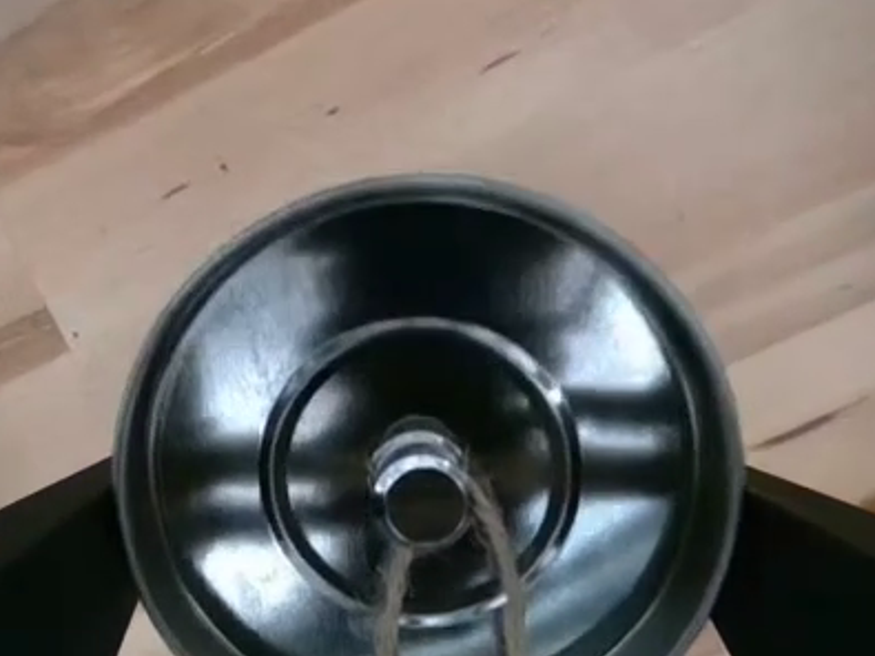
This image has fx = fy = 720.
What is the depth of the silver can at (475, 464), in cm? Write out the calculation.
Real span ≈ 7.8 cm
Edge pixels: (116, 464), (740, 464)
Span in pixels = 740 - 116 = 624 px
Depth = focal length × real span / span in pixels = 720 × 7.8 / 624 = 9.0 cm
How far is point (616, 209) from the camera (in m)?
0.16
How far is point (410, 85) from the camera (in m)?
0.16
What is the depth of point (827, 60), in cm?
15.6
